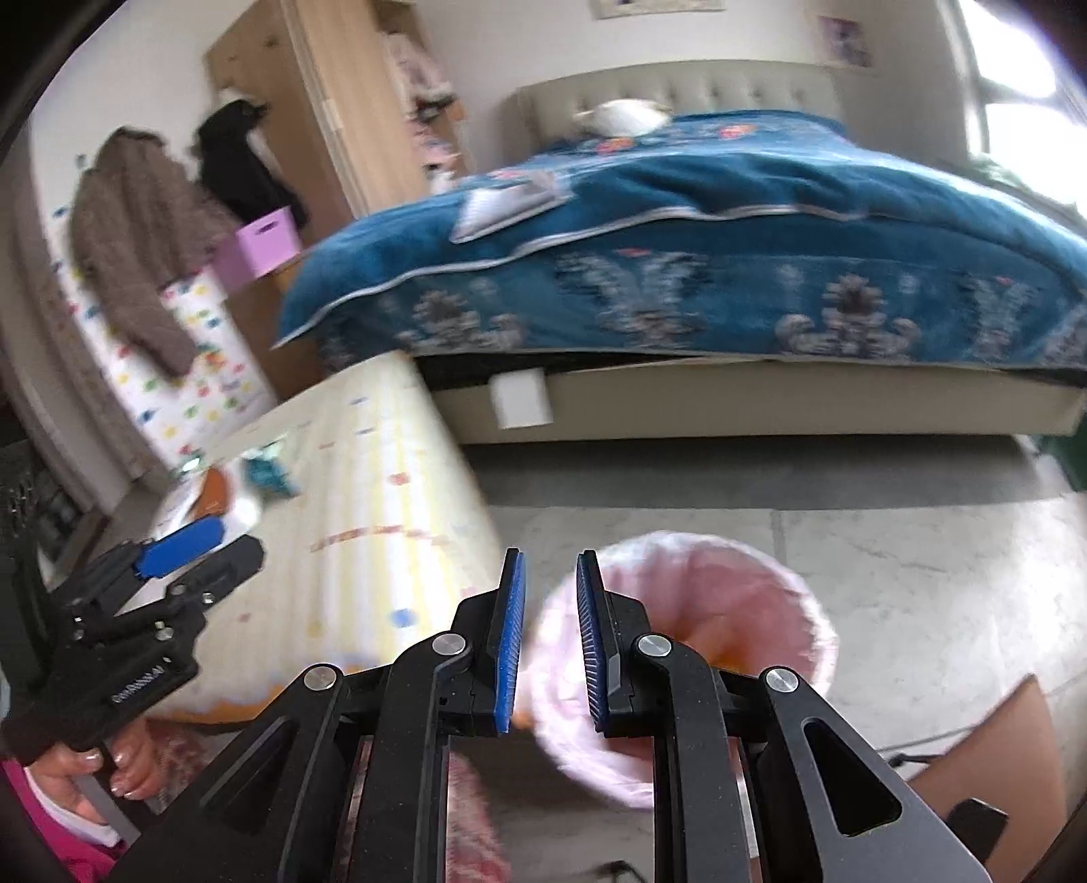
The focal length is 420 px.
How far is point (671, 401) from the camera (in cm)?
64.9
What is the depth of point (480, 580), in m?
0.386
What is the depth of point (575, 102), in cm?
162.1
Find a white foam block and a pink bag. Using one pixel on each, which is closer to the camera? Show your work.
White foam block: at (518, 394), depth ≈ 68.1 cm
Pink bag: at (719, 596), depth ≈ 40.8 cm
Depths: 40.8 < 68.1
Closer to the camera: pink bag
